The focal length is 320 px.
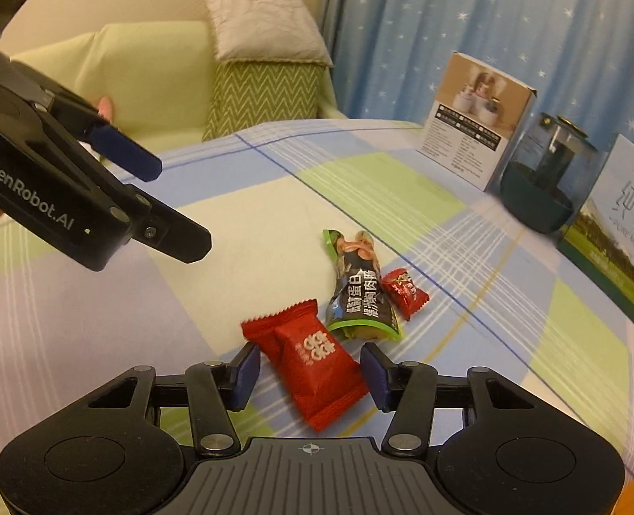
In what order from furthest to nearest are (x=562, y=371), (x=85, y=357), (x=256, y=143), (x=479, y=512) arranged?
(x=256, y=143) > (x=562, y=371) > (x=85, y=357) > (x=479, y=512)

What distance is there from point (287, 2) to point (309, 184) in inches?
44.62

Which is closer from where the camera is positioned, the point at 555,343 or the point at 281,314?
the point at 281,314

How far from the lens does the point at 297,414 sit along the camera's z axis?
15.0 centimetres

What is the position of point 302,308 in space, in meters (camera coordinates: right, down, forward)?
(-0.007, 0.023, 0.147)

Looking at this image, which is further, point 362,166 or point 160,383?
point 362,166

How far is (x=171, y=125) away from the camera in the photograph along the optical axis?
3.515 feet

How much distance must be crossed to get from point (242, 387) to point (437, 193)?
0.355 metres

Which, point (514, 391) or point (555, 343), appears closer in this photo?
point (514, 391)

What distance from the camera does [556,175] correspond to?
13.74 inches

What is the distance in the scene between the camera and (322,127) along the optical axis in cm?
47.0

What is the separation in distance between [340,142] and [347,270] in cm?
28.2

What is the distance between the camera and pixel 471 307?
238 mm

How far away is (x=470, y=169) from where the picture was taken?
43.9 cm

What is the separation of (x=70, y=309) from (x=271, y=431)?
0.478 ft

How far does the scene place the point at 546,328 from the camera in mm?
238

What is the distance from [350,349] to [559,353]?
0.201m

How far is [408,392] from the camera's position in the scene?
0.078 metres

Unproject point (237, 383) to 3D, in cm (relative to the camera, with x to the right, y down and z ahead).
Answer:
(-2.5, 4.0, 9.4)

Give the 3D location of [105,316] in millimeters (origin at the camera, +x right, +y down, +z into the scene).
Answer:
(-128, 34, 164)

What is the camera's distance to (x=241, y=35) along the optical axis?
0.864m

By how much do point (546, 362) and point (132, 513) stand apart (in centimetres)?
28.5

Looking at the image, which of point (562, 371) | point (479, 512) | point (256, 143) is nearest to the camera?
point (479, 512)
